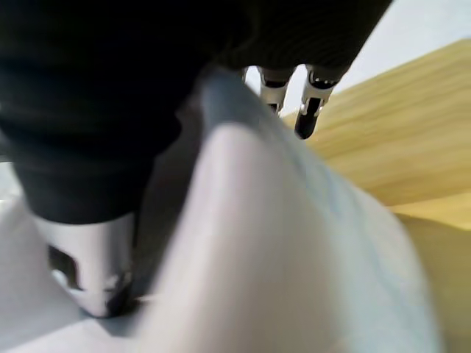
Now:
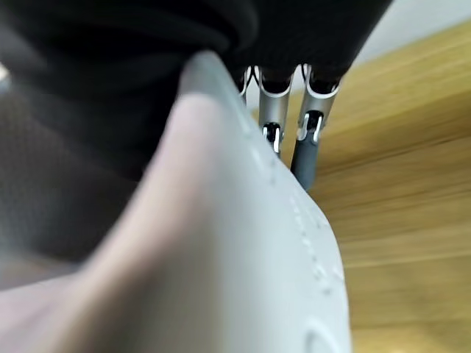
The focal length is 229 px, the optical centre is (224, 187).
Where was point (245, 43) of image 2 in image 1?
on the gripper
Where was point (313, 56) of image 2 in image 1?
on the gripper
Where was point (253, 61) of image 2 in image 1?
on the gripper
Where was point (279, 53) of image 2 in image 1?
on the gripper
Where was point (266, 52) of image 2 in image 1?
on the gripper
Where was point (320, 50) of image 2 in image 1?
on the gripper
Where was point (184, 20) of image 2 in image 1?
on the gripper
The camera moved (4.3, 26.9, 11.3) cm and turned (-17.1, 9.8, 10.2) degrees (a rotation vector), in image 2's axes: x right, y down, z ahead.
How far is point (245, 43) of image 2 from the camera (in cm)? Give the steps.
Match in image 1: it moves with the camera, so can't triangulate
Estimated depth: about 4.3 cm
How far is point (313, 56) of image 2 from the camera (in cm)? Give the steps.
Match in image 1: it moves with the camera, so can't triangulate
Estimated depth: about 5.0 cm
